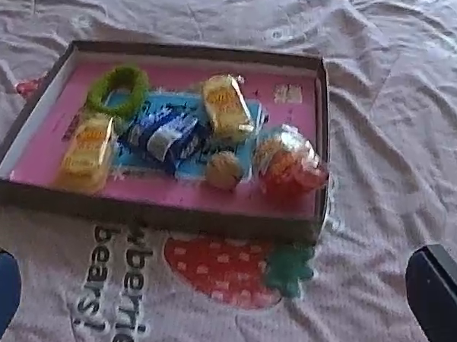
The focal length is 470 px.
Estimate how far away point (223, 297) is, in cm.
33.4
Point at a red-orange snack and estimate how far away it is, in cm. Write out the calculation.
Position in the image: (290, 169)
Edges: (270, 128), (302, 195)
Apparent span = √((302 − 270)² + (195 − 128)²) = 74 px
Real span ≈ 6.3 cm
Depth = focal length × real span / apparent span = 470 × 6.3 / 74 = 40.0 cm
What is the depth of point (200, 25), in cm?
61.6
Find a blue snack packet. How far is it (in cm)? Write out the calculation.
Position in the image: (167, 134)
Edges: (143, 117), (195, 154)
Apparent span = √((195 − 143)² + (154 − 117)²) = 64 px
Real span ≈ 6.1 cm
Depth = focal length × real span / apparent span = 470 × 6.1 / 64 = 44.8 cm
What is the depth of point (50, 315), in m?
0.316
